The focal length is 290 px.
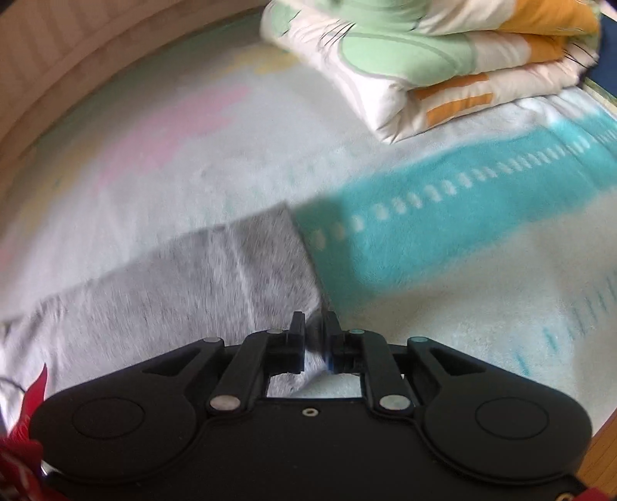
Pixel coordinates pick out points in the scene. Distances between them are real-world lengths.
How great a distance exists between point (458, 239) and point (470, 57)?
0.206 m

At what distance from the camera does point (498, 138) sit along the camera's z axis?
249mm

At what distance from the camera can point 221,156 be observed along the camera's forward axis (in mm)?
313

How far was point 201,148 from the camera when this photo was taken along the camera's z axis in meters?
0.334

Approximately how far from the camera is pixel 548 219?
195 mm

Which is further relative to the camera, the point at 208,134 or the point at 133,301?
the point at 208,134

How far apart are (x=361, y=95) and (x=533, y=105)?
25.4cm

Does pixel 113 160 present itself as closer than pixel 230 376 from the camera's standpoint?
No

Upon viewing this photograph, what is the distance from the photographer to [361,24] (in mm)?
221

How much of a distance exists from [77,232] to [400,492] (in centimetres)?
47.6

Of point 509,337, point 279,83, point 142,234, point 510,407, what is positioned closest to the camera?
point 510,407

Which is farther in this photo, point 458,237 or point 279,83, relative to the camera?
point 279,83

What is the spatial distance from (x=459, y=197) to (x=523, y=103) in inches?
8.82

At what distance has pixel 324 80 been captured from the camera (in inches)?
14.15

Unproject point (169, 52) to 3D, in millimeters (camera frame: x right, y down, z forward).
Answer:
(-482, -689, 699)

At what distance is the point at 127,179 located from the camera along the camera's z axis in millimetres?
352

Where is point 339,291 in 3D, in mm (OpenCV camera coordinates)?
(19, 24, 206)

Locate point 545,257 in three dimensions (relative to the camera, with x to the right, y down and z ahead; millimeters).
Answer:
(192, 0, 182)

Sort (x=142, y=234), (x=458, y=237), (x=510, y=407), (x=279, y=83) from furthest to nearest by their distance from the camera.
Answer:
(x=279, y=83)
(x=142, y=234)
(x=458, y=237)
(x=510, y=407)

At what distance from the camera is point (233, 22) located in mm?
713

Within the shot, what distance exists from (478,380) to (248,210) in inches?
9.28

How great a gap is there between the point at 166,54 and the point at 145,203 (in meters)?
0.780

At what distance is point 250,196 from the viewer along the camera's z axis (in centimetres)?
26.8
